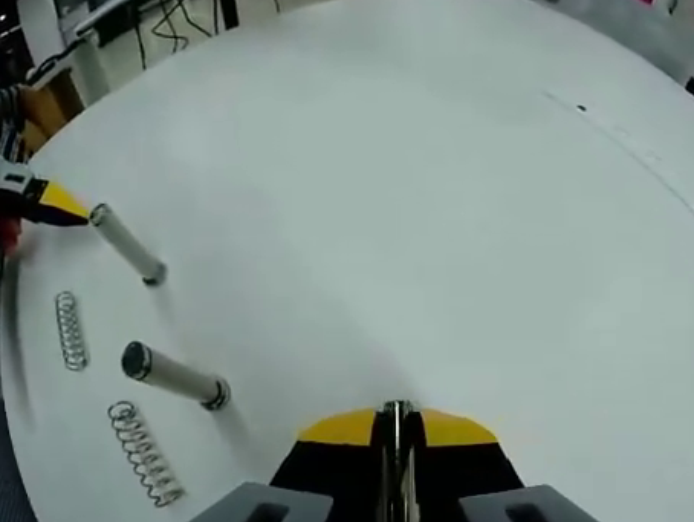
the spot at (601, 198) vs the spot at (615, 287) depth delta (centimeters):
4
the spot at (462, 137) distance from lens (centimeters):
21
the spot at (616, 149) distance from lens (centimeters):
21
depth reading for the spot at (450, 349) (centimeters):
13
dist the spot at (442, 360) to the spot at (462, 137) (centimeters):
16
